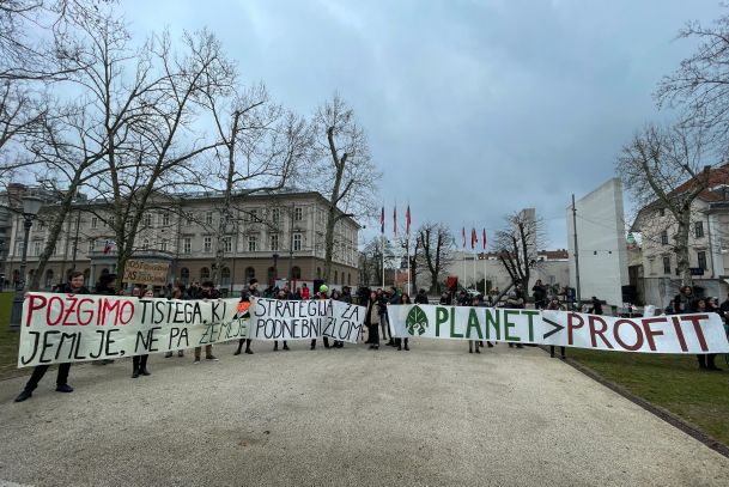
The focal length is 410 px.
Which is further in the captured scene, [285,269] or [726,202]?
[285,269]

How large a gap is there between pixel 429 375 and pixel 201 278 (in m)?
70.3

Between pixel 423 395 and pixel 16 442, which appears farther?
pixel 423 395

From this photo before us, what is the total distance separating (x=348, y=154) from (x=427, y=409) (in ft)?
91.3

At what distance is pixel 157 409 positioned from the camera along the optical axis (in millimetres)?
6069

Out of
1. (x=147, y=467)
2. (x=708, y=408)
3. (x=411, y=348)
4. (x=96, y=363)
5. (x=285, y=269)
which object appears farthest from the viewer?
(x=285, y=269)

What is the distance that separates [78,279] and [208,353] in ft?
12.8

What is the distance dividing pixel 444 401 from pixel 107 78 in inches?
743

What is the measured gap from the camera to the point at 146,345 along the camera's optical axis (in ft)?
29.0

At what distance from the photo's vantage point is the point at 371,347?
517 inches

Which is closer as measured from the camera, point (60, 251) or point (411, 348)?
point (411, 348)

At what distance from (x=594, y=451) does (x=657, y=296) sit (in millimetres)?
34986

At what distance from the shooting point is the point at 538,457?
4563mm

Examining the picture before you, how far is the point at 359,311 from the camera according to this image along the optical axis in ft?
44.8

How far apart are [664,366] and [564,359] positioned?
98.1 inches

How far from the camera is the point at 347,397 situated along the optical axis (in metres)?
6.84

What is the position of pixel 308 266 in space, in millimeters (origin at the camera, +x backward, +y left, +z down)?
(-67010, 9218, 3746)

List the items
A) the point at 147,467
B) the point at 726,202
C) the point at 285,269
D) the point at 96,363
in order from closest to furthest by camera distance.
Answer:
the point at 147,467
the point at 96,363
the point at 726,202
the point at 285,269

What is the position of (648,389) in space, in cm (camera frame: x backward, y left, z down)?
(-806, -559, 288)

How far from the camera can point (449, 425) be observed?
5.56 metres

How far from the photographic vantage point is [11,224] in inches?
3104

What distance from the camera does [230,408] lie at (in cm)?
616

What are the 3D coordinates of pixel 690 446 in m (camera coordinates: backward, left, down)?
(-5.04, -4.01, 2.51)
